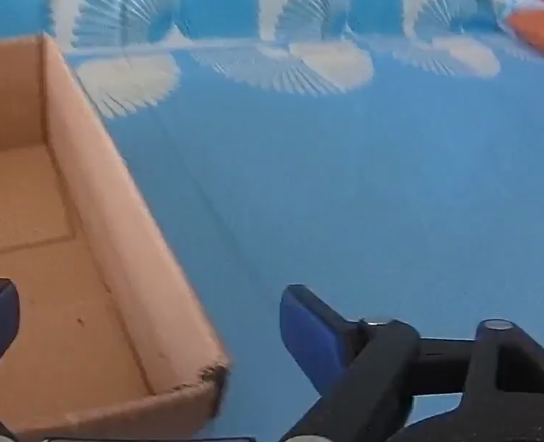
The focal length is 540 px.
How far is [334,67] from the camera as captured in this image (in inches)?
28.85

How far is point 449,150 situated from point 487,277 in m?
0.204

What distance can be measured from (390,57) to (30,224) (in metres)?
0.619

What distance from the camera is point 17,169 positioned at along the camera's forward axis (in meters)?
0.408

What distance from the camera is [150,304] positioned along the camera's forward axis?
245 millimetres

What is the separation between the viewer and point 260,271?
1.318ft

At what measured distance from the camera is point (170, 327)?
22.3cm

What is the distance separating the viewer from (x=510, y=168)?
58.7 centimetres

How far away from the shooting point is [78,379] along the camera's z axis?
0.274 m

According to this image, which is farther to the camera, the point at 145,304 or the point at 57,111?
the point at 57,111

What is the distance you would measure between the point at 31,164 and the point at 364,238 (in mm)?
283

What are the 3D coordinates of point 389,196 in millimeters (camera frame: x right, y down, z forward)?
(111, -21, 504)

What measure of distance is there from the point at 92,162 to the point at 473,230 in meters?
0.346

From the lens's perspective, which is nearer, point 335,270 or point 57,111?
point 57,111

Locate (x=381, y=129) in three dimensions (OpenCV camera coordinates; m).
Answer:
(0.127, -0.101, 0.609)

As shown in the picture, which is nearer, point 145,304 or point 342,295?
point 145,304

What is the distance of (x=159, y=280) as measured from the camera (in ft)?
0.740
